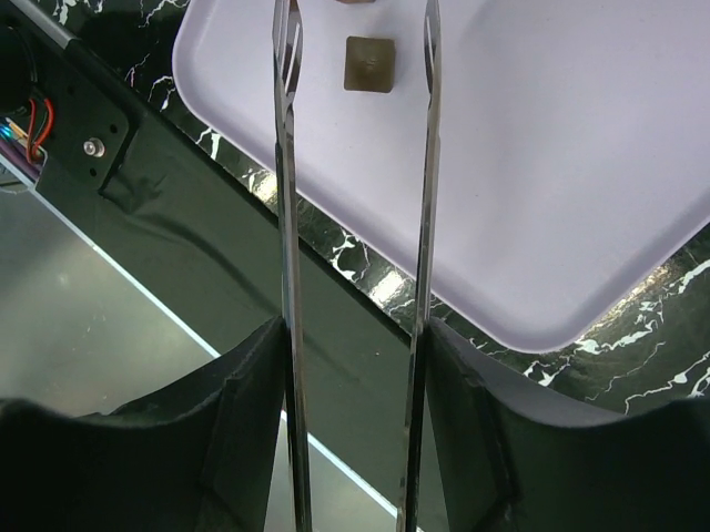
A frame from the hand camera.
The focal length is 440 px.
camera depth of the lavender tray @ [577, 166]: 24.1 centimetres
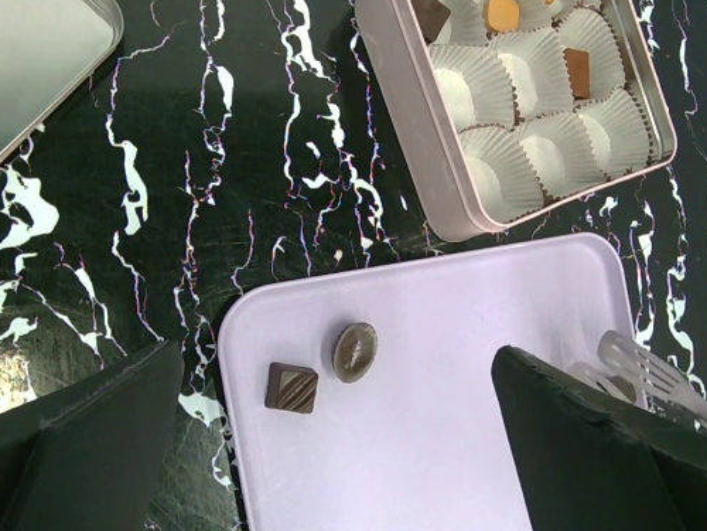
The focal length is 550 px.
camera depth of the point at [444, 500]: 35.4 centimetres
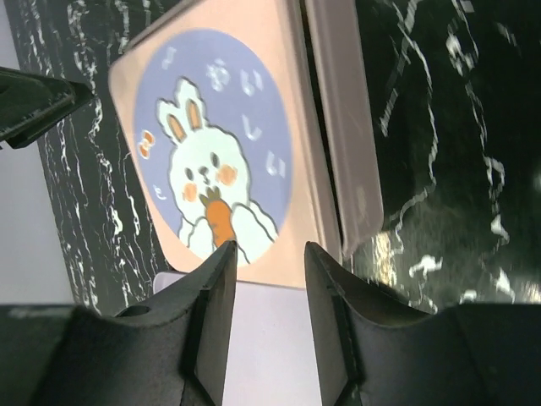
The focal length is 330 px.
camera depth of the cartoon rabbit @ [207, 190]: 23.7 centimetres
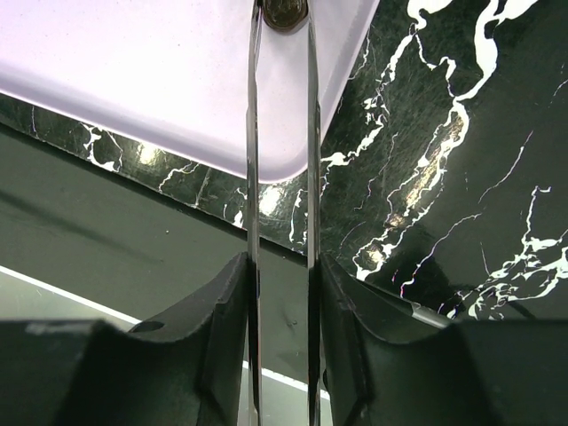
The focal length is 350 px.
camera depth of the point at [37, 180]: 25.6 centimetres
